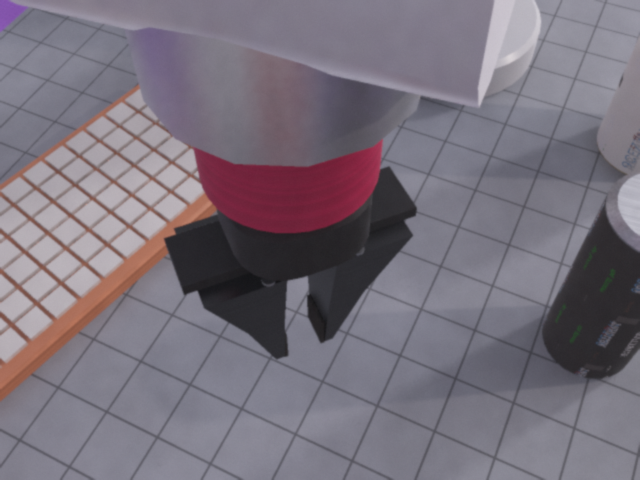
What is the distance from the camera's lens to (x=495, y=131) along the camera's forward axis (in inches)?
20.82

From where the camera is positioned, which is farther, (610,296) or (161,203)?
(161,203)

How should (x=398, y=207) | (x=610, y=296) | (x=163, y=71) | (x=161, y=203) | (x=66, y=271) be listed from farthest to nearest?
(x=161, y=203), (x=66, y=271), (x=610, y=296), (x=398, y=207), (x=163, y=71)

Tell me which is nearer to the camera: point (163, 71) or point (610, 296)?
point (163, 71)

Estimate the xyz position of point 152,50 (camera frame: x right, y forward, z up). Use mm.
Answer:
(-39, 161, 44)

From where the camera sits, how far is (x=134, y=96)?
536mm

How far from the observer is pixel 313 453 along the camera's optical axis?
1.288 feet

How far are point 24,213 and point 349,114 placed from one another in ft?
1.229

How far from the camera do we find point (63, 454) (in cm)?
39.6

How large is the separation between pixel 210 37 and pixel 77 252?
340 millimetres

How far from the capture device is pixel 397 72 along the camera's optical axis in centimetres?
13.1

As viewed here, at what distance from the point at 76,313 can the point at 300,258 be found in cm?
25.2

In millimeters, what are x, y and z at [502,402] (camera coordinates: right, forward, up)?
(106, 407, -95)

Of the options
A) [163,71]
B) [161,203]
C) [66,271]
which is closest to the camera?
[163,71]

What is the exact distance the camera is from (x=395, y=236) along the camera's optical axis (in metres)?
0.261

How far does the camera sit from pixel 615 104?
0.479m

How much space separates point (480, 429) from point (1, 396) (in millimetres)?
280

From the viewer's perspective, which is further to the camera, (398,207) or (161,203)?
(161,203)

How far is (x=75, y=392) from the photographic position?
0.417 m

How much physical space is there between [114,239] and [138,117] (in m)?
0.109

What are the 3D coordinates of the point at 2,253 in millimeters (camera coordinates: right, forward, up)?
(-207, 455, -9)

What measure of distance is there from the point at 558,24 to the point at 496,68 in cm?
11.7

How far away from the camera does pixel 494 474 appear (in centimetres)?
38.3
